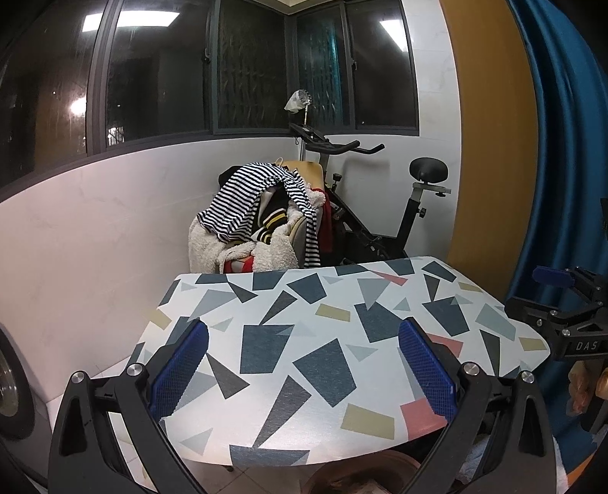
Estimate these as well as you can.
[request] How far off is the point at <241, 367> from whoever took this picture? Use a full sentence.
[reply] The distance from the camera to the point at <241, 367> comes out to 405 mm.
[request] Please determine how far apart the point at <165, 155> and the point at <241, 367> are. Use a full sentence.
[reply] In the real scene, the point at <165, 155> and the point at <241, 367> are separated by 1044 mm, point to point.
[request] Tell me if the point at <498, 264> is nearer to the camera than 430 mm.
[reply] nope
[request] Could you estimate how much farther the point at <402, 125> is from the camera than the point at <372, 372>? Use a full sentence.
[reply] With the point at <372, 372> set to zero depth, the point at <402, 125> sits at 904 mm.
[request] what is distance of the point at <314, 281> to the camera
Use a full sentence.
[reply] The point at <314, 281> appears at a camera distance of 699 mm.
